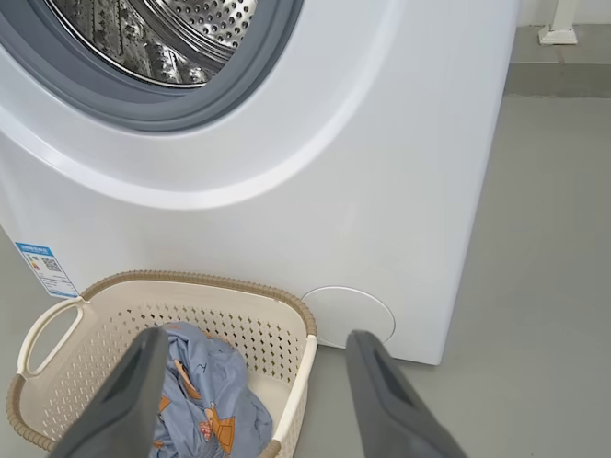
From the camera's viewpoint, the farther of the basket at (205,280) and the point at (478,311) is the point at (478,311).
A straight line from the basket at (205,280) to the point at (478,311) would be thirteen inches long.
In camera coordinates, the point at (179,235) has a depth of nineteen inches.
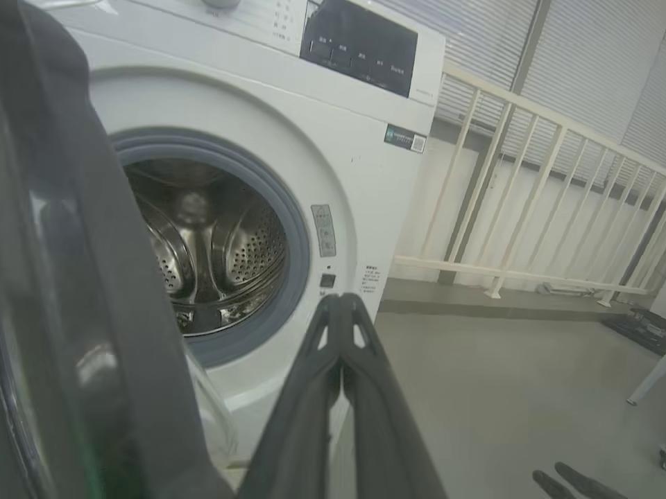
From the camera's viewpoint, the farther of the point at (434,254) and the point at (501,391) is the point at (434,254).
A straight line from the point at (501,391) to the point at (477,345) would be thirteen inches long.
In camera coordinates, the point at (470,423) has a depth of forty inches.
